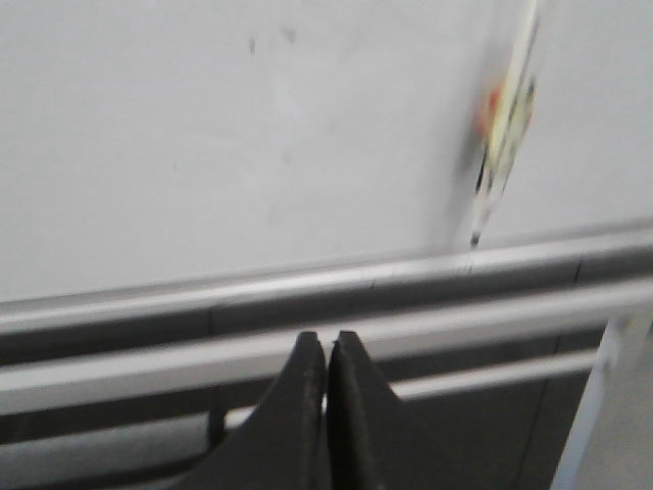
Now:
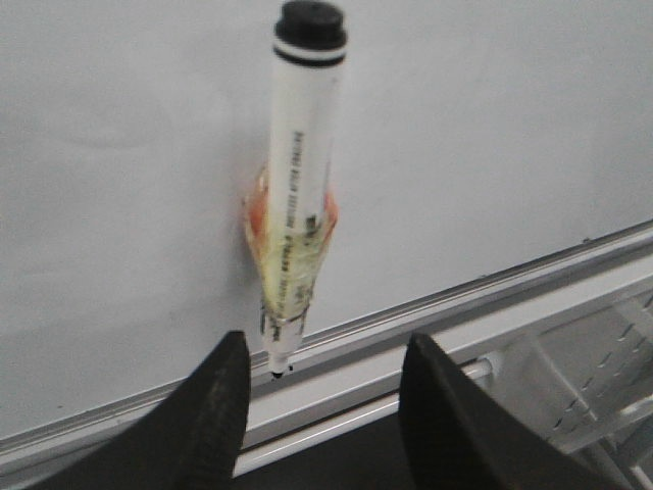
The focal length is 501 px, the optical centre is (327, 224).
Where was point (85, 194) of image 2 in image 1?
[407, 79]
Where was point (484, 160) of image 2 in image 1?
[621, 113]
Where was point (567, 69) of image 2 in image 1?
out of view
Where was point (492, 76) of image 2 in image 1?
[628, 49]
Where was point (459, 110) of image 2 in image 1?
[608, 69]
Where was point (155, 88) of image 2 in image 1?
[458, 22]
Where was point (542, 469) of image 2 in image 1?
on the gripper
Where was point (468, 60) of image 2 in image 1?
[615, 36]
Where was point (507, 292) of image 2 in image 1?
[635, 244]
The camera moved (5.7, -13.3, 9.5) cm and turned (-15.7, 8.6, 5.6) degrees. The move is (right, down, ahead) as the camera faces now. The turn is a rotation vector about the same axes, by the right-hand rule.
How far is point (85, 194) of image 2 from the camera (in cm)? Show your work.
Same point in image 1: (407, 79)
Lens distortion: small
With the camera's turn undone = (407, 79) rotated by (15.7, -8.6, -5.6) degrees = (313, -89)
Shift in y = -89 - 194 = -283 px
Pixels from centre = -89 - 224 = -313 px
Depth = (focal length * move down - pixels from centre * move ahead) / shift = (501 * (-13.3) - (-313) * 9.5) / (-283) = (-6663.3 - (-2973.5)) / (-283) = -3689.8 / (-283) = 13.0 cm
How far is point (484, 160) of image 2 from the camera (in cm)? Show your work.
Same point in image 1: (621, 113)
Lens distortion: small
With the camera's turn undone = (621, 113) rotated by (15.7, -8.6, -5.6) degrees = (534, -56)
Shift in y = -56 - 160 = -216 px
Pixels from centre = -56 - 224 = -280 px
Depth = (focal length * move down - pixels from centre * move ahead) / shift = (501 * (-13.3) - (-280) * 9.5) / (-216) = (-6663.3 - (-2660)) / (-216) = -4003.3 / (-216) = 18.5 cm
